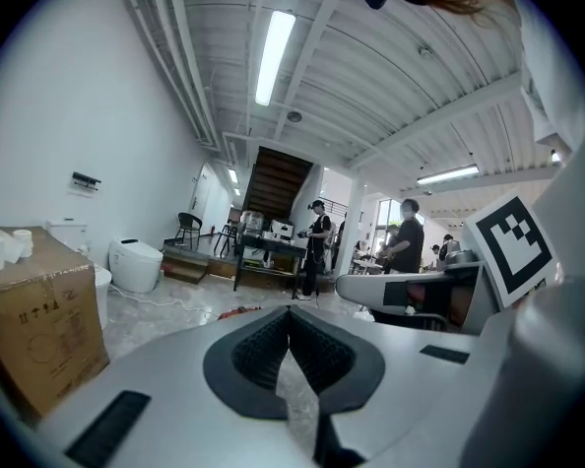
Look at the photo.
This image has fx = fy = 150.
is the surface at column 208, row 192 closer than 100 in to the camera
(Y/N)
N
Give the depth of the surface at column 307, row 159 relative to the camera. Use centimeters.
292.1
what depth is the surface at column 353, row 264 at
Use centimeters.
350.1
